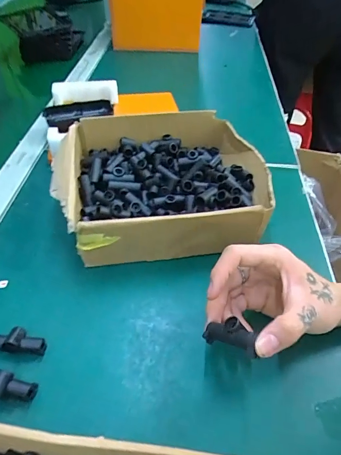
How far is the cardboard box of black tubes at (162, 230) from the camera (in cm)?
43.5
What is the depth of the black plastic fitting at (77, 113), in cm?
57.3
